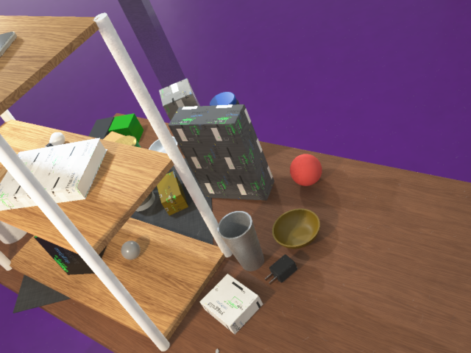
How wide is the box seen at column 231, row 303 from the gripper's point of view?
89 mm.
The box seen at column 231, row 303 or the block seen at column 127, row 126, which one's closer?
The box.
